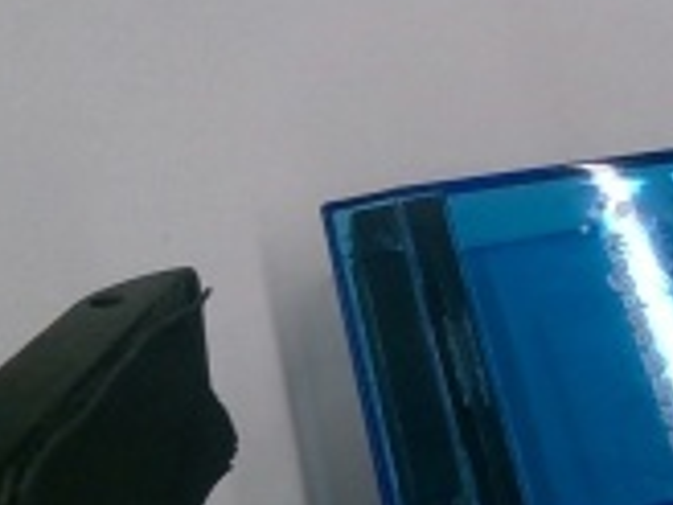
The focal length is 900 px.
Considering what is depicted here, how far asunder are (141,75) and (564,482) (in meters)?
0.099

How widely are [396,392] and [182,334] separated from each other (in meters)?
0.030

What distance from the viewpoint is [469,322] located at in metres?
0.110

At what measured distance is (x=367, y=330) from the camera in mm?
111

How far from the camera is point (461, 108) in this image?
14.8 cm

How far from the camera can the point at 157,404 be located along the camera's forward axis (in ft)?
0.270

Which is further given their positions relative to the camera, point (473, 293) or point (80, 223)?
point (80, 223)

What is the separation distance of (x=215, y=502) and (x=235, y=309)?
0.028 m

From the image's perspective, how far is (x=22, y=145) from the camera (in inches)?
6.04

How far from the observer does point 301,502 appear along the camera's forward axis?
0.124m

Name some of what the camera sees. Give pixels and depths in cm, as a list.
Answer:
- blue box [572, 359]: 10.7 cm

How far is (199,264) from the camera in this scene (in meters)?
0.141

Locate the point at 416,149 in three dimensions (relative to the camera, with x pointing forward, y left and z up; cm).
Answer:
(14.6, -1.3, 1.7)

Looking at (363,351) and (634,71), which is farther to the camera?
(634,71)

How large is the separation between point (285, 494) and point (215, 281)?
3.4cm

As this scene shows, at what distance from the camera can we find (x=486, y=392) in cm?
10.6

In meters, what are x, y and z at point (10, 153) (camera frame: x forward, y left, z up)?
(0.153, 0.051, 0.016)

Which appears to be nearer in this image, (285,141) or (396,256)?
(396,256)
